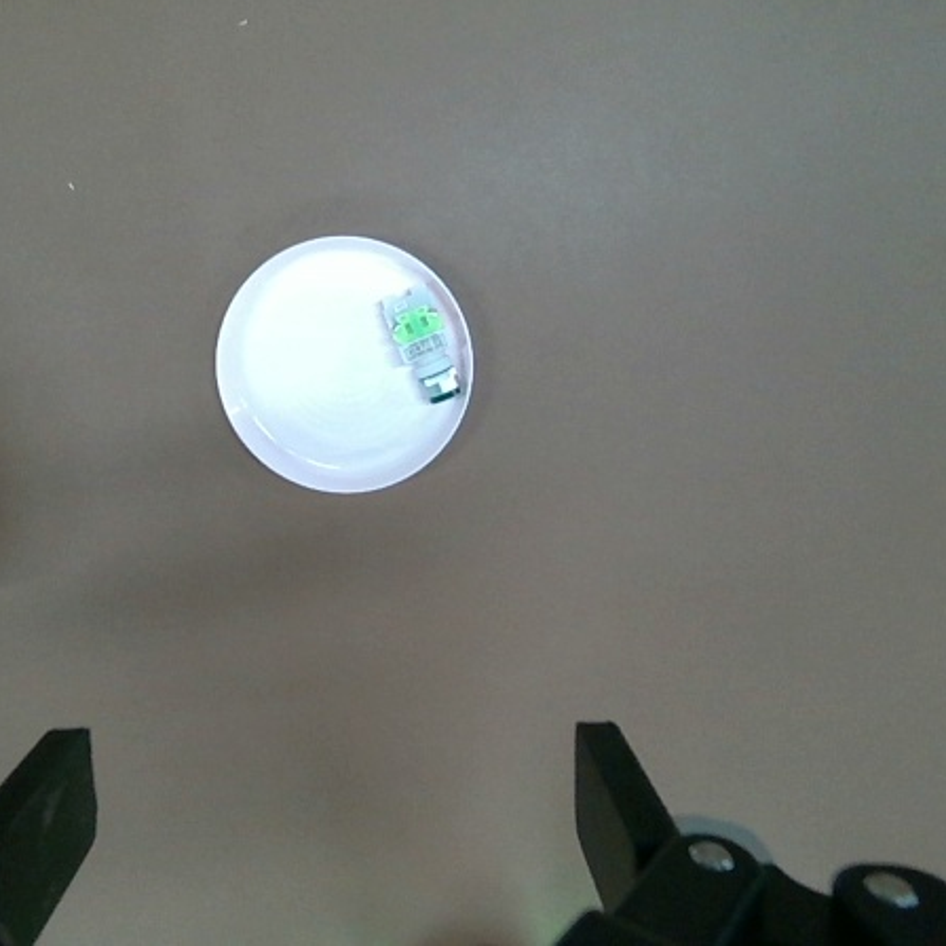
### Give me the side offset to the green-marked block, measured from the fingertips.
3.7cm right

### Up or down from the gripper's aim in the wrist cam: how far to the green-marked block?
8.0cm up

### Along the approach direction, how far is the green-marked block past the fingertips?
41.6cm

